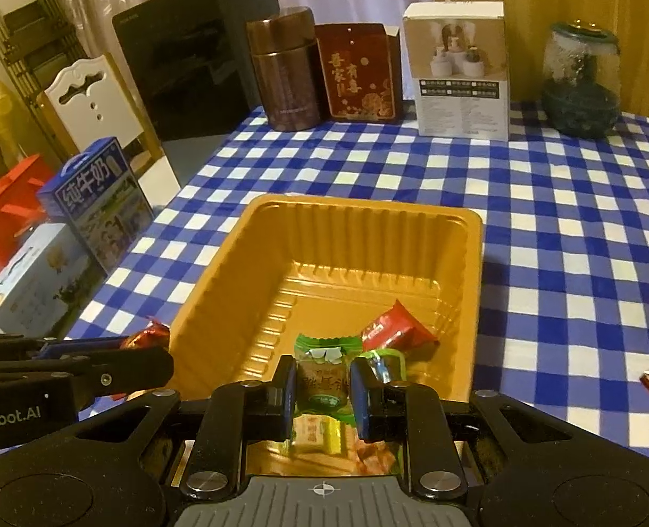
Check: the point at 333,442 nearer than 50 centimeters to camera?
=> yes
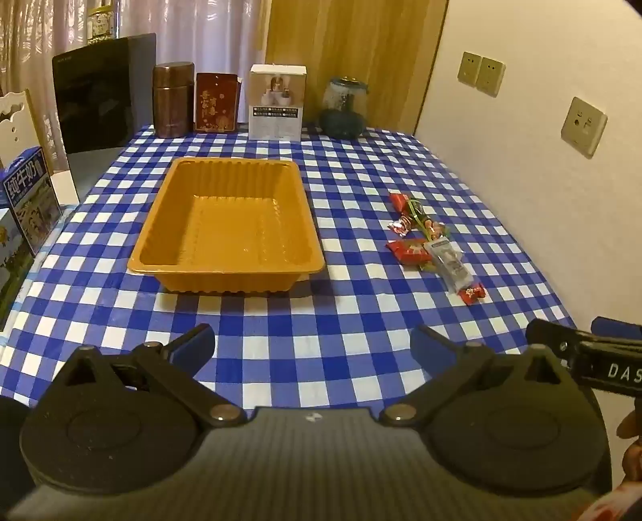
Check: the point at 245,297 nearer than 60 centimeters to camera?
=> yes
